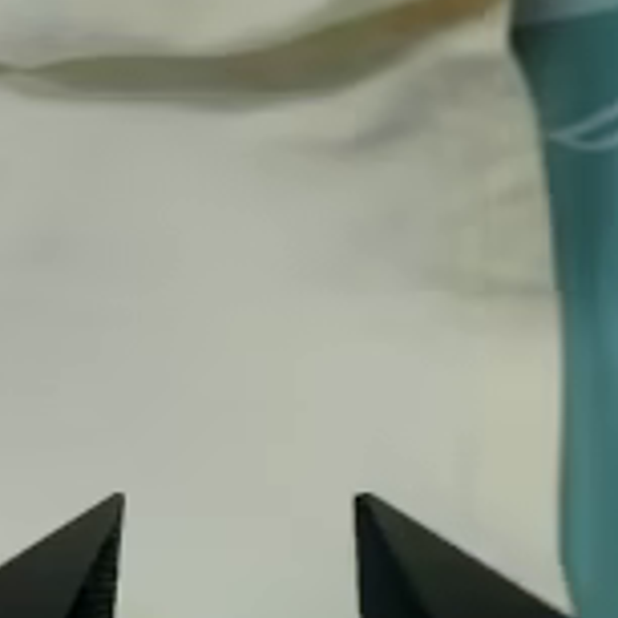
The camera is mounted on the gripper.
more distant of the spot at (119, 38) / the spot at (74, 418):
The spot at (74, 418)
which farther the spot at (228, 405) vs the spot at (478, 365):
The spot at (228, 405)
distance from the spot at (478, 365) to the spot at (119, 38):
4.9 inches
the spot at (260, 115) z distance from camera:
8.9 inches
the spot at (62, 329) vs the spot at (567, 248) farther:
The spot at (62, 329)
